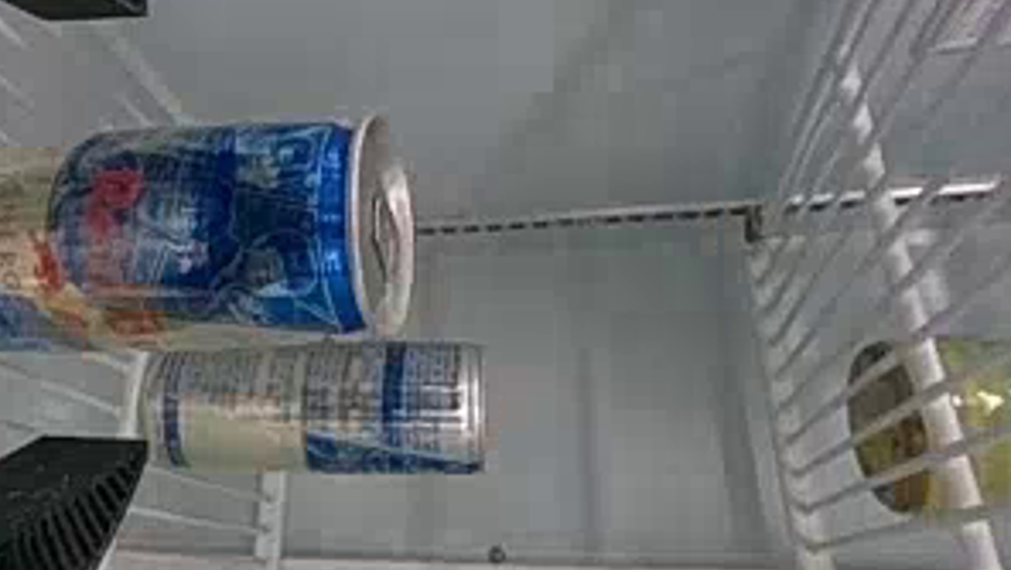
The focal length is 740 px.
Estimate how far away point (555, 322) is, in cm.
45.9
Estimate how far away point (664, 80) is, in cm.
32.4
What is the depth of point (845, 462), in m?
0.38
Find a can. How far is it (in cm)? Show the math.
Pixel: (329, 407)
Opposite edges: (141, 407), (483, 407)
Apparent size = 483 - 141 = 342 px
Actual size ~ 13.2 cm
Distance from the camera = focal length * actual size / apparent size = 740 * 13.2 / 342 = 28.6 cm
